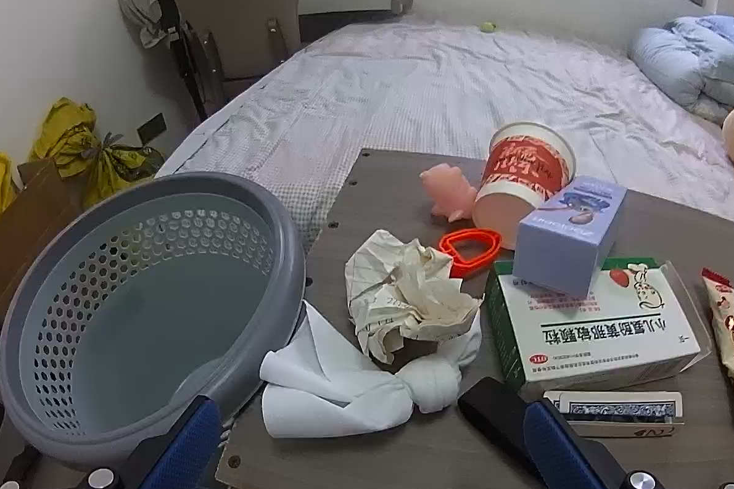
**Width across the paper at column 401, row 291, please.**
0.059 m

**Determine the distance from the green-and-white box at column 631, row 333 to the purple box at column 565, row 238.**
0.071 m

**Checking: how far is the paper at column 401, row 291 from my camera right now?**
0.196 m

